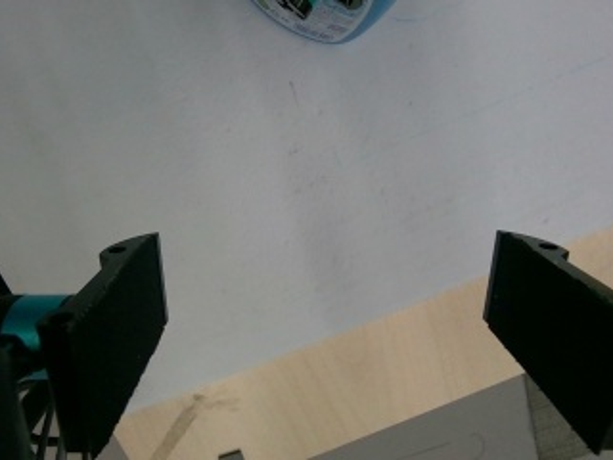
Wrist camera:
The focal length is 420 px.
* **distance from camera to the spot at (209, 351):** 315 millimetres.
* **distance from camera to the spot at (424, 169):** 306 millimetres.
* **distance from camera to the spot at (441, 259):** 325 millimetres.
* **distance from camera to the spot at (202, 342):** 312 millimetres.
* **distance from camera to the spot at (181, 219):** 288 millimetres.
